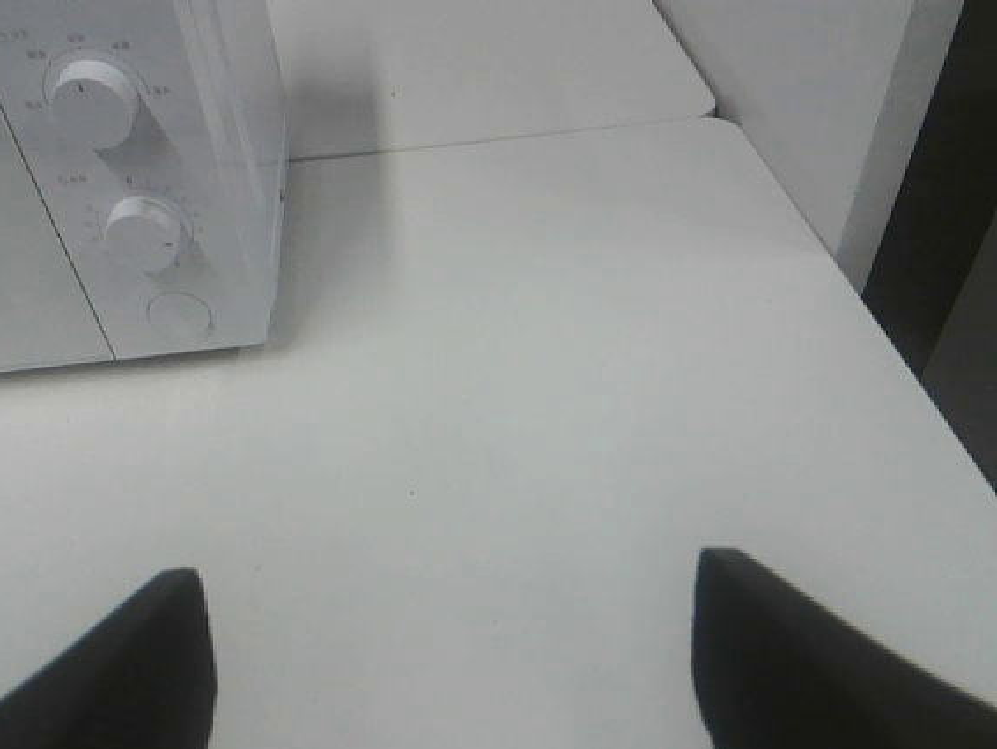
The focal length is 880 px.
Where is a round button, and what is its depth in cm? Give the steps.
Position in the image: (94, 97)
Opposite edges: (80, 144), (107, 62)
Size in the image = sqrt((107 - 80)**2 + (144 - 62)**2) = 86 px
True size ~ 3.9 cm
Depth = focal length * true size / size in the image = 880 * 3.9 / 86 = 39.9 cm
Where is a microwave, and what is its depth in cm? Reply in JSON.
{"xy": [78, 157], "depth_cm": 42.2}
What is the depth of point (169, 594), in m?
0.10
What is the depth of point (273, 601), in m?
0.41
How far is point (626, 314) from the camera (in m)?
0.54
